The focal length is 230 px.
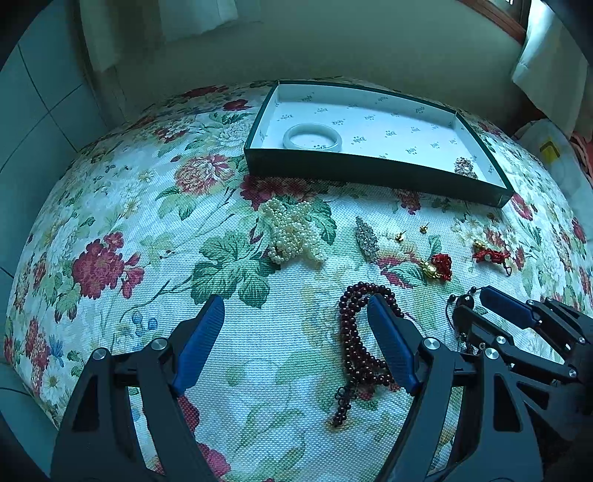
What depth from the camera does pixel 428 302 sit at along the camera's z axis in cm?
15.8

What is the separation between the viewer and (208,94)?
0.420 metres

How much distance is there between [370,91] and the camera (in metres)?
0.310

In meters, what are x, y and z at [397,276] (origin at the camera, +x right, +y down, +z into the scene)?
(0.082, 0.030, 0.171)

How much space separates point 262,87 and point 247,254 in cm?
42.7

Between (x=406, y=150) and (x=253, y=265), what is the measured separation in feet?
0.802

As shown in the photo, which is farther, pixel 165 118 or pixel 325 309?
pixel 165 118

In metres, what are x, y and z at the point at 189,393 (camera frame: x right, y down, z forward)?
(-0.075, 0.108, 0.121)

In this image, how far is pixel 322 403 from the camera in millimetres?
121

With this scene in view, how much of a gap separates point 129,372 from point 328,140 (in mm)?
289

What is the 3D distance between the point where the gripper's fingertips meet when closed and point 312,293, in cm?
3.6

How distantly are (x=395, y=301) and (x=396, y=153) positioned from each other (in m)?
0.196

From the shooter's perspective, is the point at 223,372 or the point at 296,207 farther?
the point at 296,207

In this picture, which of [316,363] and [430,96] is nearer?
[316,363]

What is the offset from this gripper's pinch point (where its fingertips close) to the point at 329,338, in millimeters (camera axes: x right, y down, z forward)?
(23, 34, 16)

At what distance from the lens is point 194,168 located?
0.785 ft

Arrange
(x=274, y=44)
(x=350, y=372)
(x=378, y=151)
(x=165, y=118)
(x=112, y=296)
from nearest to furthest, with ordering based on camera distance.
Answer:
1. (x=350, y=372)
2. (x=112, y=296)
3. (x=378, y=151)
4. (x=165, y=118)
5. (x=274, y=44)

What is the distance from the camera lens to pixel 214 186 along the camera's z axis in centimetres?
22.4

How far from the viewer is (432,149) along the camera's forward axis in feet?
0.889

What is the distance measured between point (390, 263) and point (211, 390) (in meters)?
0.169

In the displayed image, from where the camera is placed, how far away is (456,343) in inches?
5.39

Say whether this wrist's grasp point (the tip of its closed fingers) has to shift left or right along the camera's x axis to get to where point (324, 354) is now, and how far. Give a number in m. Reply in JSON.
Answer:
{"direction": "right", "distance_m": 0.019}

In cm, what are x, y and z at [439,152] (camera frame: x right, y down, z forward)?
(20.9, -12.6, 26.8)

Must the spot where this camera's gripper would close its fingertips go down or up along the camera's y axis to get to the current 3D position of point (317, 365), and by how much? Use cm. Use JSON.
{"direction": "down", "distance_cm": 4.9}

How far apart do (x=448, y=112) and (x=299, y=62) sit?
377mm

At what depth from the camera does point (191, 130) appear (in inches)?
11.50

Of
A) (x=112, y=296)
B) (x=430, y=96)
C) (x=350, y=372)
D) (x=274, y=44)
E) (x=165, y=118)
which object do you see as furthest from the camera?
(x=430, y=96)
